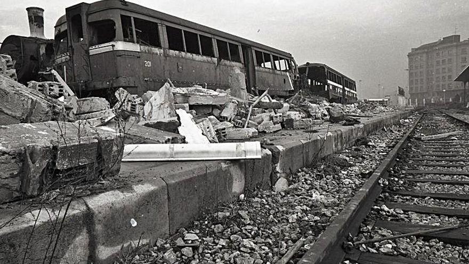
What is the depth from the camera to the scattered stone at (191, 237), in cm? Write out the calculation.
Edge pixels: (183, 237), (199, 238)
Real size across the view ≈ 12.3 cm
Size in pixels = √((199 - 183)² + (238 - 237)²) = 16 px
Focal length ≈ 320 px
Distance = focal length × real size / size in pixels = 320 × 12.3 / 16 = 246.0 cm
